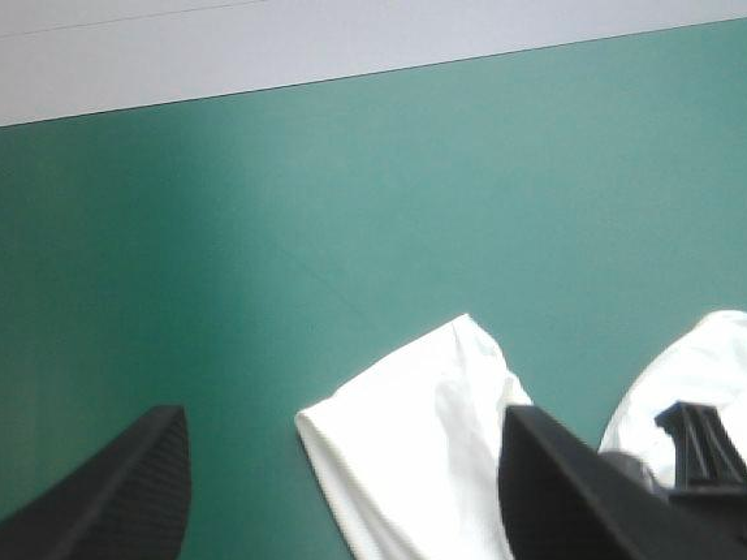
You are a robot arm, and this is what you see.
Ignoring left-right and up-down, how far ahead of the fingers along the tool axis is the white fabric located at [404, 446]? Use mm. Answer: 250 mm.
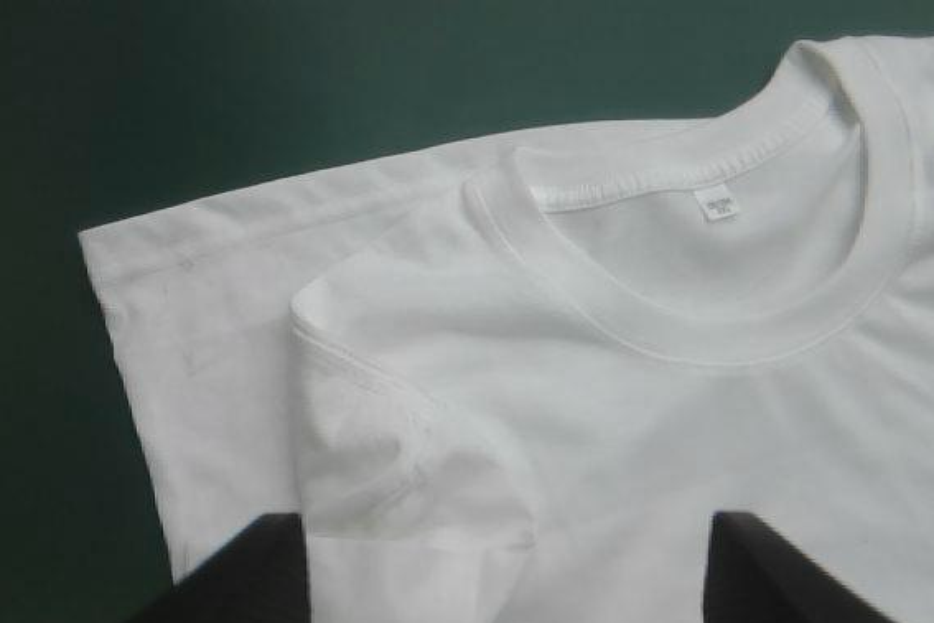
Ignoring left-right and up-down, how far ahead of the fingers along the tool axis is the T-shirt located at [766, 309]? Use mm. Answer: 217 mm.
